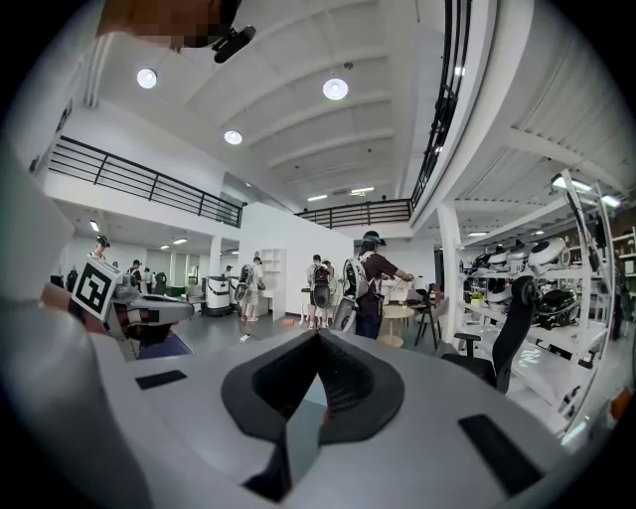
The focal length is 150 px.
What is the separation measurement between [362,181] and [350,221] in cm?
353.9

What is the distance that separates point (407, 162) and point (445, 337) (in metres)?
5.322

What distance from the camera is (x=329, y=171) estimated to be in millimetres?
6734

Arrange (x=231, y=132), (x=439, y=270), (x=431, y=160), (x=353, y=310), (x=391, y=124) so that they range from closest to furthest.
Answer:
(x=353, y=310), (x=431, y=160), (x=231, y=132), (x=391, y=124), (x=439, y=270)

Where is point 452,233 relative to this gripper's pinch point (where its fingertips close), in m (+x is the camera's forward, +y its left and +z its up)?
(1.862, -2.185, 0.434)

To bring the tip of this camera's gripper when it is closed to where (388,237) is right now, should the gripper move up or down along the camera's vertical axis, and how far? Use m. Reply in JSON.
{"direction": "up", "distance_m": 0.688}

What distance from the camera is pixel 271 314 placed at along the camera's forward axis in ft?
13.381

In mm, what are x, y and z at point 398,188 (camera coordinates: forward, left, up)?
(6201, -3724, 3183)

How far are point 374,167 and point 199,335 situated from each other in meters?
8.493

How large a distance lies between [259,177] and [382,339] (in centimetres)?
732.4

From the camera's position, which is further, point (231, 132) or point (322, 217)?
point (322, 217)

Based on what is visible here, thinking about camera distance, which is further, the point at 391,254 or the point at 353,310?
the point at 391,254

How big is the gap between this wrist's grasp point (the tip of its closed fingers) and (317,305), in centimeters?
304.0

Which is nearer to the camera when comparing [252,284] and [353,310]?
[353,310]

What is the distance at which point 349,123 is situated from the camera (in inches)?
167.06

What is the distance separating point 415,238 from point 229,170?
24.395 feet

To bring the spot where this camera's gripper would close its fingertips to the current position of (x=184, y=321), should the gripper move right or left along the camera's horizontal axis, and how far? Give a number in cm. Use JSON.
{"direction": "left", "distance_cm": 317.0}

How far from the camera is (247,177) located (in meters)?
5.562

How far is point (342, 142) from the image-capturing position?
506.7cm

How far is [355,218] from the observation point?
17.311ft

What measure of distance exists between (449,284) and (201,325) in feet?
16.068

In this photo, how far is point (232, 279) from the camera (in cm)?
424.7

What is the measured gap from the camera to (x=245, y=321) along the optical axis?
3.339 meters

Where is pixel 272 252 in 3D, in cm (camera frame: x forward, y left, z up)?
(417.1, 132.4, 12.5)

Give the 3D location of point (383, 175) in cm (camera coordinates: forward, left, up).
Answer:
(669.3, -320.4, 407.1)

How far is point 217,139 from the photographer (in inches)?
157.85

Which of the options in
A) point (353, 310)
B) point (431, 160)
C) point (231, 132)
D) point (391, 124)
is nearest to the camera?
point (353, 310)
